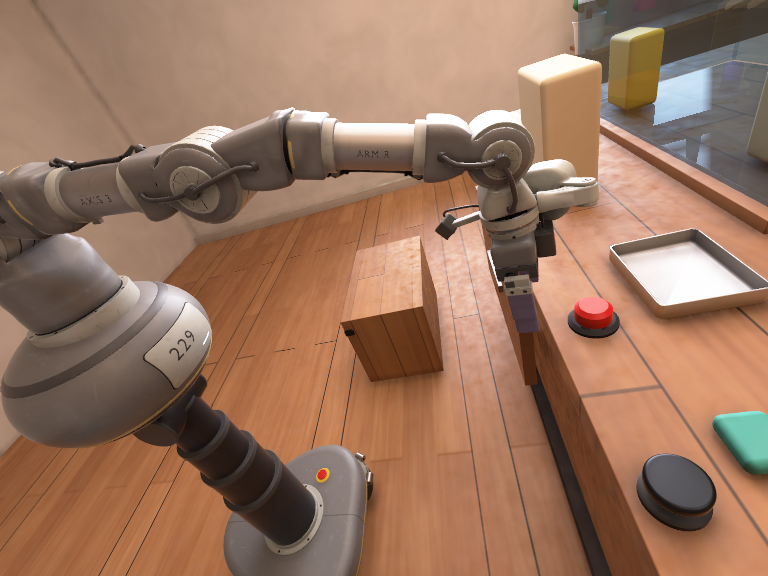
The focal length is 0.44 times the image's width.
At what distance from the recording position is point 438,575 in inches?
43.48

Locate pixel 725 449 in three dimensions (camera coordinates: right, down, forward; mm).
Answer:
(341, 161, 356)

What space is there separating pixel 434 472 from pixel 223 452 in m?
0.834

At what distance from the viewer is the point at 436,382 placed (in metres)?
1.673

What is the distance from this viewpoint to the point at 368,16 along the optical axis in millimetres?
2945

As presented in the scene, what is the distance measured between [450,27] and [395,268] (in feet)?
7.978

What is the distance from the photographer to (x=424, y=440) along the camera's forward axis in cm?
146.5

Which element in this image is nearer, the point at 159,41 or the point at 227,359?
the point at 227,359

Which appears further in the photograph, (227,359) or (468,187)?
(468,187)

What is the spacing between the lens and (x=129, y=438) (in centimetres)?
201.4

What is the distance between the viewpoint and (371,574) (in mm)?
1160

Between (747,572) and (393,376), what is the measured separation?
1.504 metres

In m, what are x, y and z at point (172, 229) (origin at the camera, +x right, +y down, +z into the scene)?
(-2.360, -0.653, 3.986)

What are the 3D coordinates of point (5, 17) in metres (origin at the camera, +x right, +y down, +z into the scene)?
(-2.960, -2.115, 2.793)

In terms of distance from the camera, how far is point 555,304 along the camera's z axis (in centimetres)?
57.5

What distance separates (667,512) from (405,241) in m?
1.689

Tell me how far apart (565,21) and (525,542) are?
3.593 m

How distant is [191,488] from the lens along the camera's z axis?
5.340 feet

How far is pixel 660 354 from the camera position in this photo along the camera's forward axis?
1.492 ft

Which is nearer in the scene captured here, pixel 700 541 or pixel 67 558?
pixel 700 541

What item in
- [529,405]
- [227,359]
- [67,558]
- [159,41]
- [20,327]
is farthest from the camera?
[159,41]

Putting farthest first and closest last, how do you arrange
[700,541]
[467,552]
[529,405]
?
[529,405], [467,552], [700,541]

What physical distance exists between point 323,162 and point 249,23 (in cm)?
352.8
